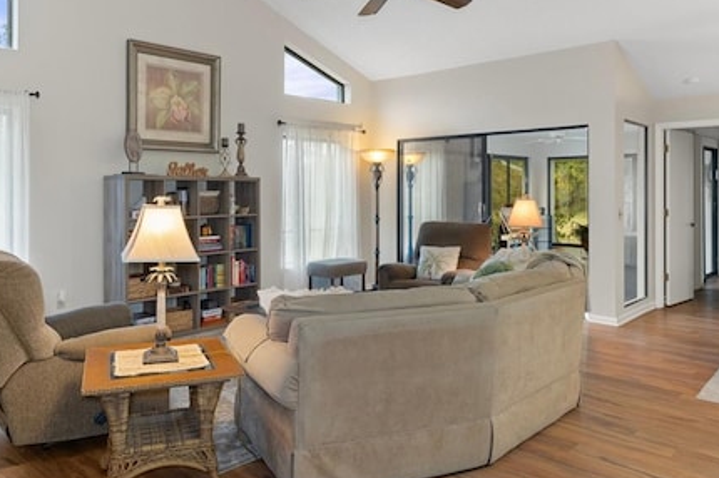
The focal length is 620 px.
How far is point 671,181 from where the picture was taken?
7.51 meters

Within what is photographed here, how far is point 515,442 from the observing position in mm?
3262

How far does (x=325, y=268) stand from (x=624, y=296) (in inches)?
128

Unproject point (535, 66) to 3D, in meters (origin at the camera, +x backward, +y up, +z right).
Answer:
(-6.76, 1.86, 1.88)

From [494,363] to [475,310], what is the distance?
0.29 m

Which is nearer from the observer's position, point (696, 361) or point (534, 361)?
point (534, 361)

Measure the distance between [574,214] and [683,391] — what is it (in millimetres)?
2891

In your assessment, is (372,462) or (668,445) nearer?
(372,462)

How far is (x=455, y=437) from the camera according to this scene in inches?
116

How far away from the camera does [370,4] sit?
164 inches

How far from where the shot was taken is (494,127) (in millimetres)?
7151

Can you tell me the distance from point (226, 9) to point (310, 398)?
5.03 m

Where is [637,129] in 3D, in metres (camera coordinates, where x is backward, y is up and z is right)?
(-7.06, 1.22, 3.08)

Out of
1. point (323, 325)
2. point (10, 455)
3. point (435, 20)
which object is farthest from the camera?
point (435, 20)

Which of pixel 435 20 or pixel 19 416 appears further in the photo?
pixel 435 20

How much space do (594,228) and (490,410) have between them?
158 inches

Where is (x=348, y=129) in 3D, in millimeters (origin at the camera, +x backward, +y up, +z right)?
(-7849, 1388, -146)

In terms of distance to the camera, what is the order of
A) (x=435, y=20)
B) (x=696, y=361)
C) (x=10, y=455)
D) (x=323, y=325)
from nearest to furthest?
(x=323, y=325)
(x=10, y=455)
(x=696, y=361)
(x=435, y=20)

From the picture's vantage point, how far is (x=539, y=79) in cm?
674

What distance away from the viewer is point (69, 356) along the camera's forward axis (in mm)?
3087

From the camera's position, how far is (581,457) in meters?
3.23

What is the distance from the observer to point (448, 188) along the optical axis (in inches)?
302

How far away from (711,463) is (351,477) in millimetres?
1839
